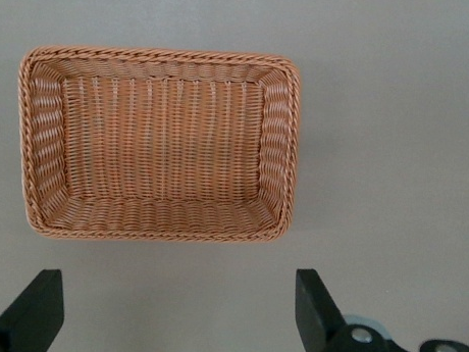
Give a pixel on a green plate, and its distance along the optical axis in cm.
I can't answer that: there isn't a green plate in the photo.
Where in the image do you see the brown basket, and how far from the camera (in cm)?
column 156, row 54, 47.5 cm
